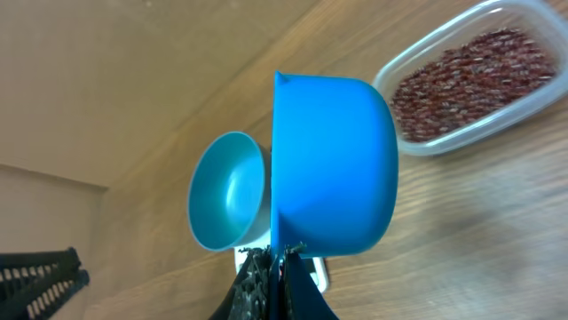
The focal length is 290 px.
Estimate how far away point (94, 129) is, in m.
0.733
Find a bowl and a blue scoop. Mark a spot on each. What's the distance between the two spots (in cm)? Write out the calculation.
Bowl: at (229, 186), depth ~ 47.5 cm
Blue scoop: at (334, 137), depth ~ 9.5 cm
Difference across the image ~ 11.5 cm
Depth difference = 47.5 - 9.5 = 38.0 cm
Straight-line distance = sqrt(difference across the image**2 + depth difference**2) = sqrt(11.5**2 + 38.0**2) = 39.7 cm
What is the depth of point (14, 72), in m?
0.565
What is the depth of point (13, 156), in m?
0.771
